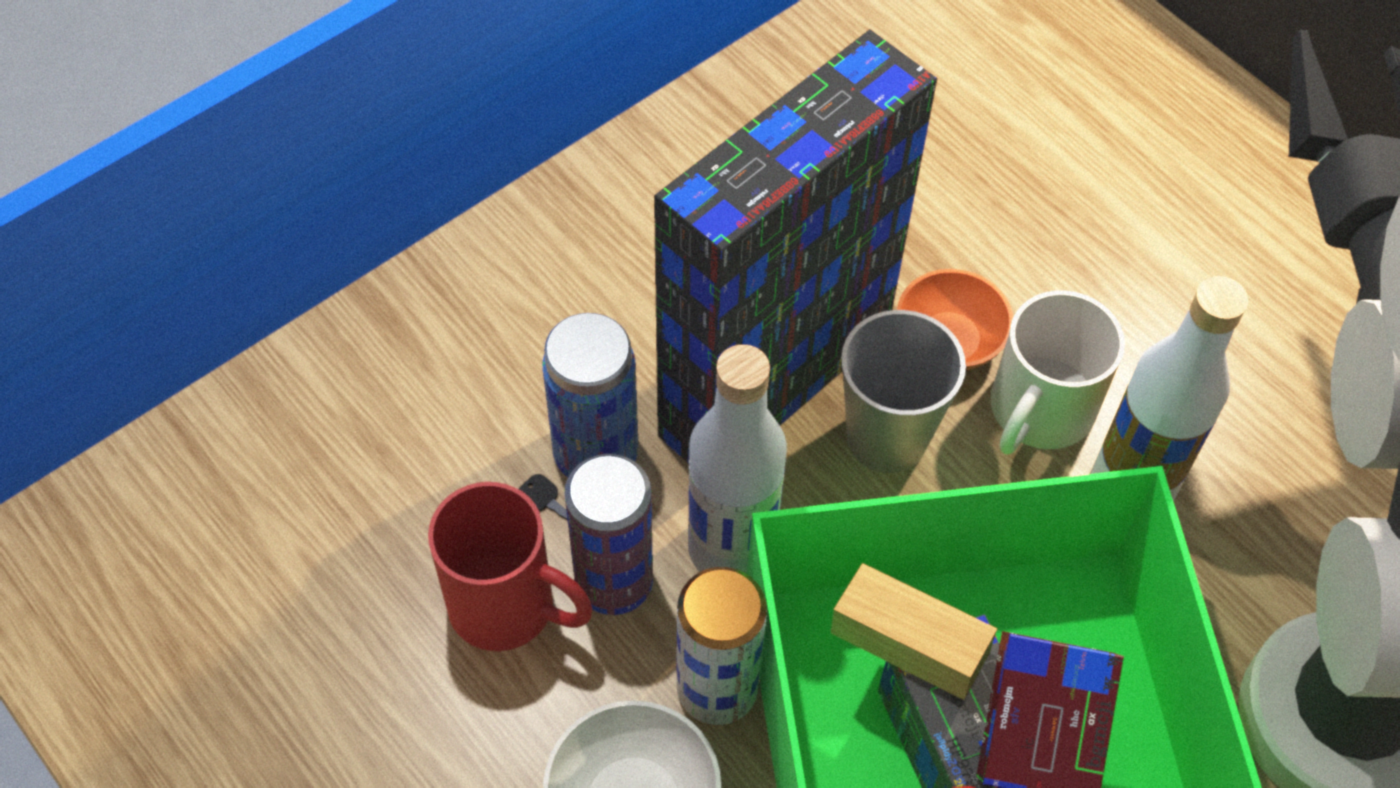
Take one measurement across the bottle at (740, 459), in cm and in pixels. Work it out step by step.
Physical size: about 5.8 cm
Endpoints: (689, 457), (784, 461)
Size in pixels = sqrt((784 - 689)^2 + (461 - 457)^2) = 95 px
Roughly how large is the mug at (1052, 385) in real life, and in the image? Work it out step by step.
Physical size: about 11.1 cm
Endpoints: (1034, 446), (1080, 294)
Size in pixels = sqrt((1080 - 1034)^2 + (446 - 294)^2) = 159 px
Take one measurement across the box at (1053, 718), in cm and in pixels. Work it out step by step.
Physical size: about 7.1 cm
Endpoints: (988, 707), (1110, 728)
Size in pixels = sqrt((1110 - 988)^2 + (728 - 707)^2) = 124 px
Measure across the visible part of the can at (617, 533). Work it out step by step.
Physical size: about 5.1 cm
Endpoints: (569, 535), (651, 533)
Size in pixels = sqrt((651 - 569)^2 + (535 - 533)^2) = 82 px
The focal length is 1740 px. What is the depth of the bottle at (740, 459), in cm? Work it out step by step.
Distance = focal length * physical size / size in pixels = 1740 * 5.8 / 95 = 106.2 cm
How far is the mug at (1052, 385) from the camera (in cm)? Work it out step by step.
Distance = focal length * physical size / size in pixels = 1740 * 11.1 / 159 = 121.5 cm
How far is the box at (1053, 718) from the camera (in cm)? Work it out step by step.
Distance = focal length * physical size / size in pixels = 1740 * 7.1 / 124 = 99.6 cm
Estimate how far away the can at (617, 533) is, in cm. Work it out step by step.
Distance = focal length * physical size / size in pixels = 1740 * 5.1 / 82 = 108.2 cm
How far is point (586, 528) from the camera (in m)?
1.056
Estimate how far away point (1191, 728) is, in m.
1.078
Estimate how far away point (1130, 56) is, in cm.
142.5
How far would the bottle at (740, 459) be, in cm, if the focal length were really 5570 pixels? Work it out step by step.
Distance = focal length * physical size / size in pixels = 5570 * 5.8 / 95 = 340.1 cm
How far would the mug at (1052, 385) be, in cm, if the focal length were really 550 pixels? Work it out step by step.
Distance = focal length * physical size / size in pixels = 550 * 11.1 / 159 = 38.4 cm
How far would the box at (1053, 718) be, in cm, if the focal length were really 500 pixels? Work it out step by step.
Distance = focal length * physical size / size in pixels = 500 * 7.1 / 124 = 28.6 cm
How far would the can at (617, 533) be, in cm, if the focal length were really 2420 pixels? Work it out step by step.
Distance = focal length * physical size / size in pixels = 2420 * 5.1 / 82 = 150.5 cm
